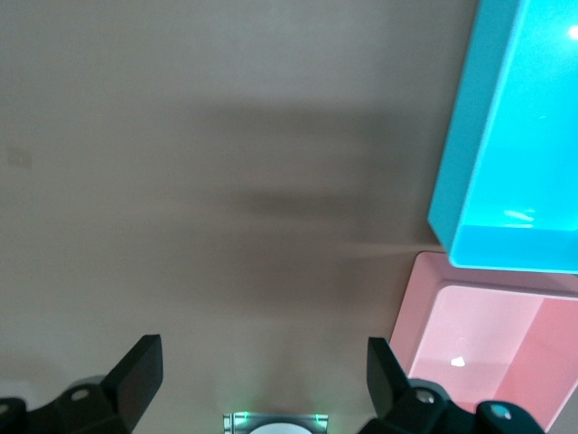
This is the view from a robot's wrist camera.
What is the separation between the fingertips and the blue bin at <478, 163>?
1. 15.3 cm
2. 30.3 cm
Answer: 2
